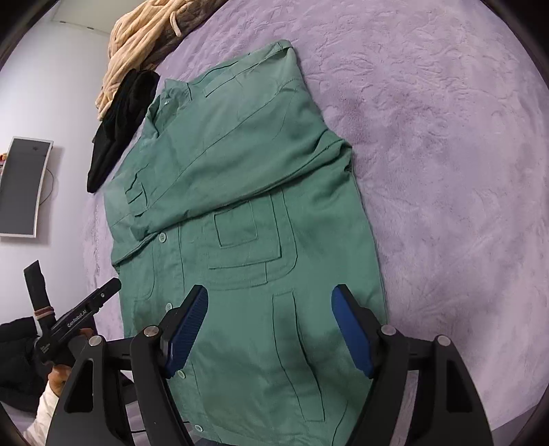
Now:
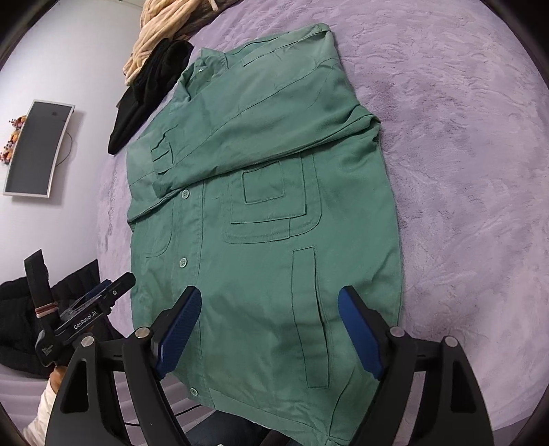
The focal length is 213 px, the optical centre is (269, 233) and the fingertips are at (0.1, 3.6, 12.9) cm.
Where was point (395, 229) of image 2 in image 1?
[376, 268]
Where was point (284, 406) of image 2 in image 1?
[285, 439]
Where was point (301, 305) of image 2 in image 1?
[285, 350]
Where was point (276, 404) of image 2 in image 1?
[277, 438]
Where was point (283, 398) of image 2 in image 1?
[283, 432]
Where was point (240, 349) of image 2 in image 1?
[234, 389]
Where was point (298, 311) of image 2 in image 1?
[283, 356]
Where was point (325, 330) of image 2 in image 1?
[313, 371]
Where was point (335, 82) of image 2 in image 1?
[299, 106]
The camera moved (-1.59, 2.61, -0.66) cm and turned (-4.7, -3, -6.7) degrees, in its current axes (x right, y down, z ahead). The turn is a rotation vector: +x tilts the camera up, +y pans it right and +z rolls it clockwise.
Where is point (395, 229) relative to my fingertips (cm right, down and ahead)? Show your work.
In image 1: (376, 268)
Lens distortion: too large to triangulate
Depth ≈ 14.2 cm
Right of the camera ≈ 9.7 cm
Down from the camera ≈ -0.3 cm
From the fingertips = (right, down, depth) - fingertips = (9.7, -0.3, 14.2) - (0.1, 3.6, 12.9) = (9.6, -3.9, 1.3) cm
Between the fingers? no
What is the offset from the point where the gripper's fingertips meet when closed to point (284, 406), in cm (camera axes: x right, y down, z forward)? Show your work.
In image 1: (285, 439)
Lens distortion: too large to triangulate
Depth ≈ 17.4 cm
Right of the camera ≈ 1.7 cm
Down from the camera ≈ 18.8 cm
From the fingertips = (right, down, depth) - fingertips = (1.7, 18.8, 17.4) - (0.1, 3.6, 12.9) = (1.6, 15.2, 4.5) cm
Between the fingers? no
